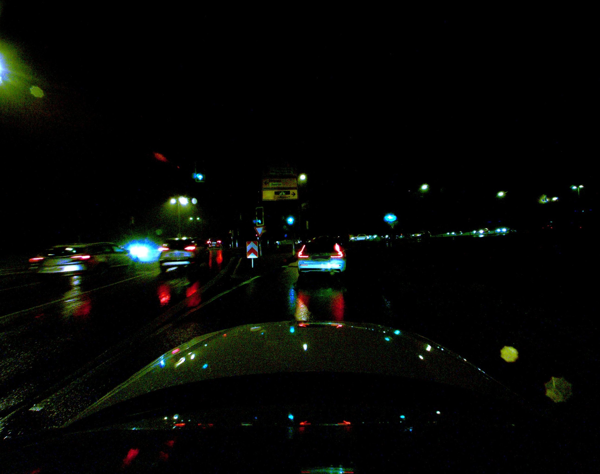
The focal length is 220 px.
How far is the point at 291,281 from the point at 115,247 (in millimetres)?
8629

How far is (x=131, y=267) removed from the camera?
36.6 ft

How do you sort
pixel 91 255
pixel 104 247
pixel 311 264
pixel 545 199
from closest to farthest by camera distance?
pixel 311 264 → pixel 91 255 → pixel 104 247 → pixel 545 199

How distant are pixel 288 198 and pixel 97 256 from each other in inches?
407

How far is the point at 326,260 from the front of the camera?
25.3 ft

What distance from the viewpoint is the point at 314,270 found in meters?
7.73

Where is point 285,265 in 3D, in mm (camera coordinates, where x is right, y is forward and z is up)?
(-973, 11557, -1503)

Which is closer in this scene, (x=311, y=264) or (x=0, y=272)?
(x=311, y=264)

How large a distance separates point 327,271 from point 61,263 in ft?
29.6

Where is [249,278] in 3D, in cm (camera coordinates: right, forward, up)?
(-202, 828, -155)

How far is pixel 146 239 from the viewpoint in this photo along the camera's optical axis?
36.9 ft

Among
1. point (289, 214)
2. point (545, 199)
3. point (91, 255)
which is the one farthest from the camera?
point (289, 214)

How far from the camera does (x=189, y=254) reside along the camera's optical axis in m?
9.87

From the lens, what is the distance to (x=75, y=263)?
7867mm

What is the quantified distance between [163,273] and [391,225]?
15.3 meters

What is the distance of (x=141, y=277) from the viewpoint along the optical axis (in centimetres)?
887

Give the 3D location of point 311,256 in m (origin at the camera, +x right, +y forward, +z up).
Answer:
(0.25, 7.74, -0.70)

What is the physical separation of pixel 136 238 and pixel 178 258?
8.73ft

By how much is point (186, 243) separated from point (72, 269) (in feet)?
11.8

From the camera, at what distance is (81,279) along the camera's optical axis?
805 centimetres

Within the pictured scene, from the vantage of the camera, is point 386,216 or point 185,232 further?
point 386,216

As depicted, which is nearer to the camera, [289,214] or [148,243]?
[148,243]

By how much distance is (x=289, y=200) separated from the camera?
17.7 meters
